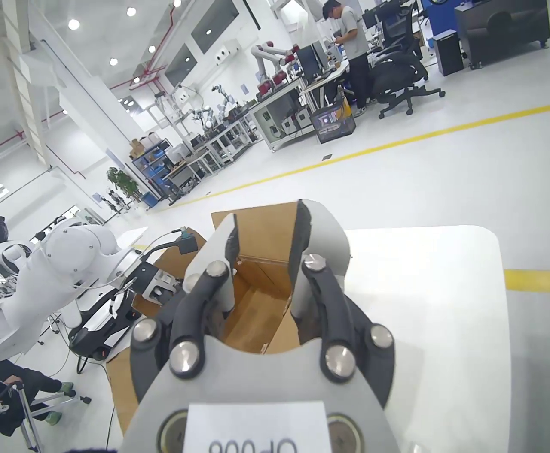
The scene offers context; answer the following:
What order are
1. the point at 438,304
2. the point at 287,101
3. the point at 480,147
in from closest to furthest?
the point at 438,304 < the point at 480,147 < the point at 287,101

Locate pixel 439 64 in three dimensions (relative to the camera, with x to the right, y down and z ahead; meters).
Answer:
(2.248, -2.023, 2.460)

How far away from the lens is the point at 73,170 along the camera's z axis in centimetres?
584.2

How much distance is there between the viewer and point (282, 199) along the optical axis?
2.342 metres

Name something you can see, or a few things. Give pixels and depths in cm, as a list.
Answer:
- desk (429, 300): 36.2 cm
- box (254, 308): 58.1 cm

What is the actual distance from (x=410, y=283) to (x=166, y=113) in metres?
6.503

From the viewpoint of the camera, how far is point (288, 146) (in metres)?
3.680

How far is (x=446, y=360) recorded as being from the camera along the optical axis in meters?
0.287

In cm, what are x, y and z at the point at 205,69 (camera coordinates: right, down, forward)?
(-185.6, -438.4, 592.0)

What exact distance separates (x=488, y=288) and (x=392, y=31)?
2.994m

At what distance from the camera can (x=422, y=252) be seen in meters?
0.433

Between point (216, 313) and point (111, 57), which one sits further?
point (111, 57)

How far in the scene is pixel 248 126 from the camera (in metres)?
5.459

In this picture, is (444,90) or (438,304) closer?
(438,304)

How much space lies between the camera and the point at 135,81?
20.356ft

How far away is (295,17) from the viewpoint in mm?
4208

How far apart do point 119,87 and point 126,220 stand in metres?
4.123

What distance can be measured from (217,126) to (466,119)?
4883 millimetres
